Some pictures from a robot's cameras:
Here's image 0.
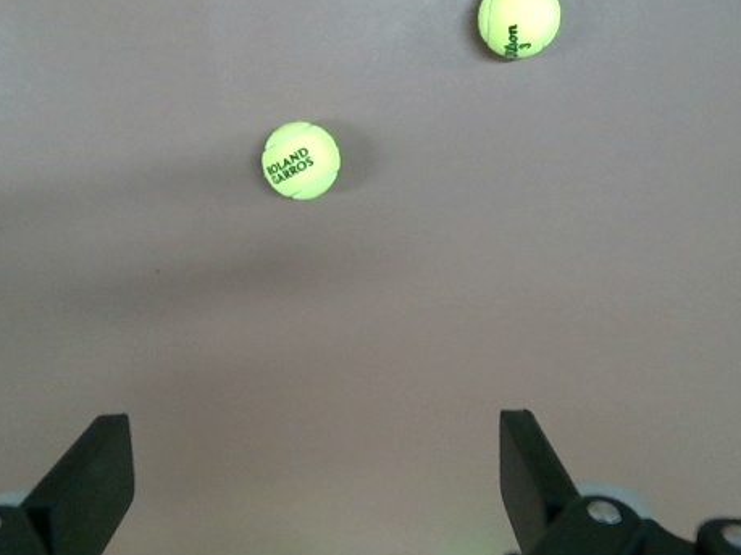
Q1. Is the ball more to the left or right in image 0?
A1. right

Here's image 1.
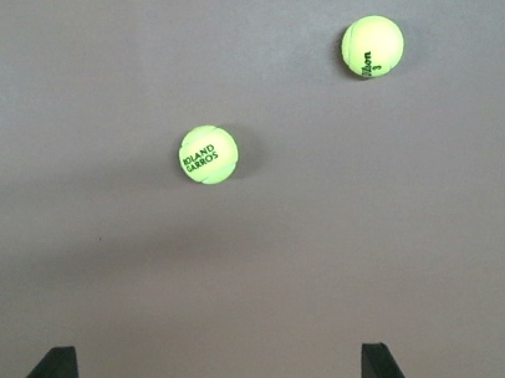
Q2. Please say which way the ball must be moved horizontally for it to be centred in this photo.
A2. left

